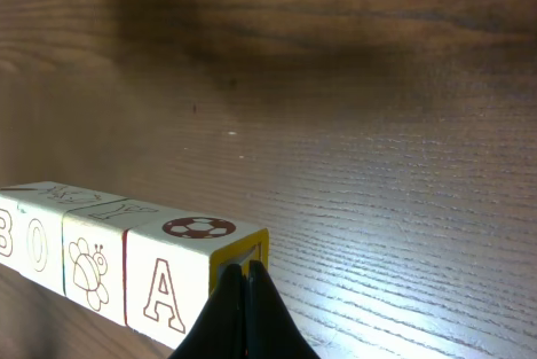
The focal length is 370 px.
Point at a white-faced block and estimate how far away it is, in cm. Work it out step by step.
Pixel: (97, 225)
Edges: (79, 303), (128, 199)
Size in pixels = √((128 - 79)² + (303 - 199)²) = 115 px
True size ≈ 3.8 cm
Distance = focal length · true size / size in pixels = 370 · 3.8 / 115 = 12.2 cm
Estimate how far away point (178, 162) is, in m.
0.285
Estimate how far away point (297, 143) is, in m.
0.230
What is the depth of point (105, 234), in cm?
11.2
